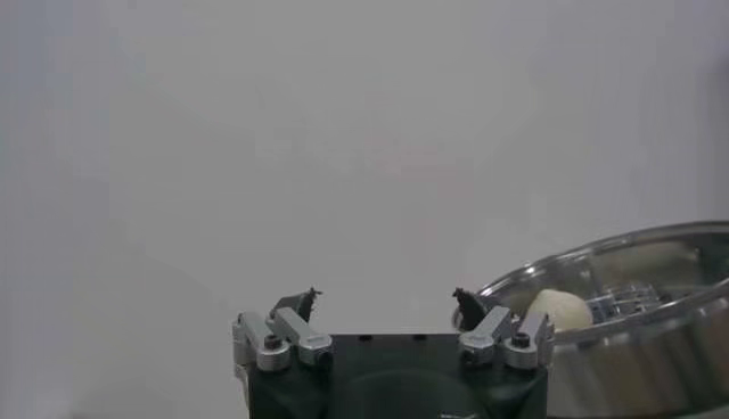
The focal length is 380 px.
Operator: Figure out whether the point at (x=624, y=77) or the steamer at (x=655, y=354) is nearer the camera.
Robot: the steamer at (x=655, y=354)
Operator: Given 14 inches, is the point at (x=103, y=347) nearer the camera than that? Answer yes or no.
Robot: no
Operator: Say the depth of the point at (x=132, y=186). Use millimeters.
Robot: 653 millimeters
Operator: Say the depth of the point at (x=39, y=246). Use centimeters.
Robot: 63.0 centimeters
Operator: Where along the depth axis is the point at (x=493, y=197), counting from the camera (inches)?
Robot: 29.5 inches
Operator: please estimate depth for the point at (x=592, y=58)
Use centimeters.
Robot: 81.1 centimeters
